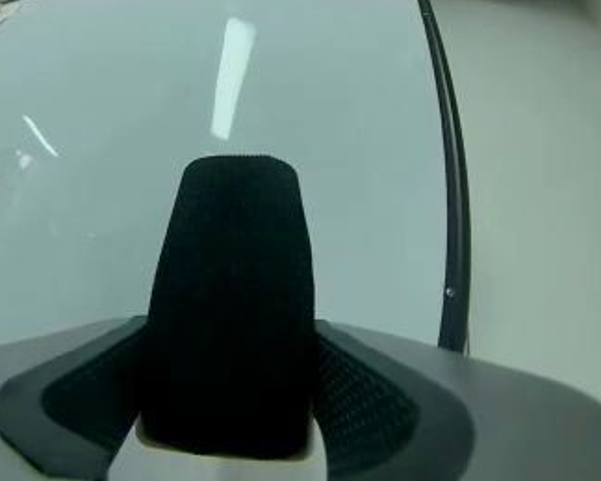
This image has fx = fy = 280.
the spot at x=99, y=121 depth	224 mm
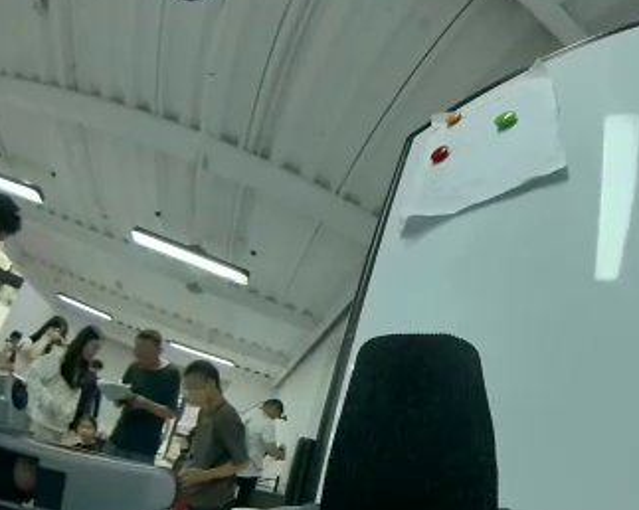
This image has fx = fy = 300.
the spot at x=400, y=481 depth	70 mm
